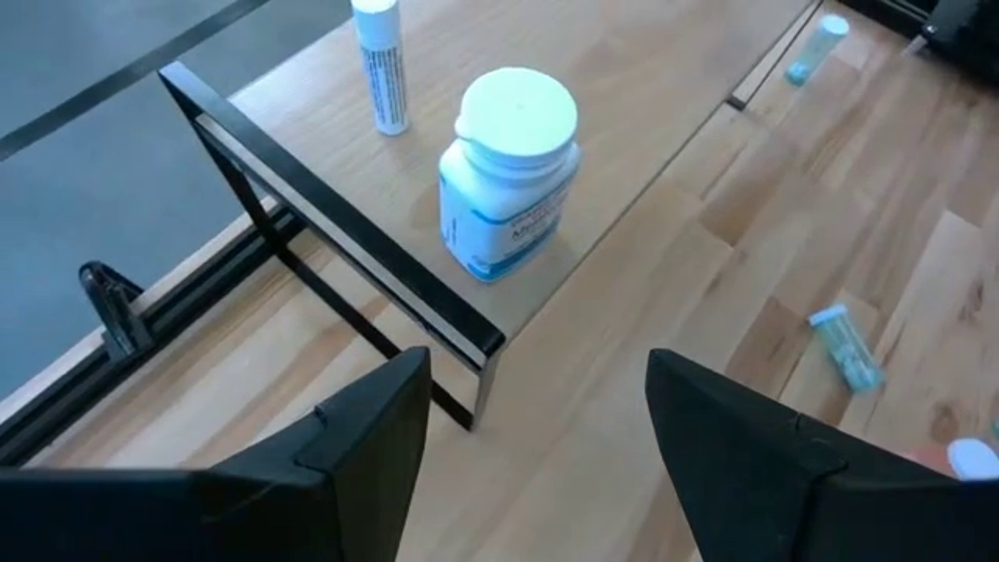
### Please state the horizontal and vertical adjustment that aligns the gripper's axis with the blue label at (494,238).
0.5 inches to the left, 0.3 inches up.

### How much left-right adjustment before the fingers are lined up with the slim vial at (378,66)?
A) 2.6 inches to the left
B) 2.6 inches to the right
A

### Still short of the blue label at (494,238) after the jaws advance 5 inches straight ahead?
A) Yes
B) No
B

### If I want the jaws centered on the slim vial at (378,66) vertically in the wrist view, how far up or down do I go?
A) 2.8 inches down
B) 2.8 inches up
B

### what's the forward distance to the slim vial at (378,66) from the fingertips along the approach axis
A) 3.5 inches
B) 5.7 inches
B

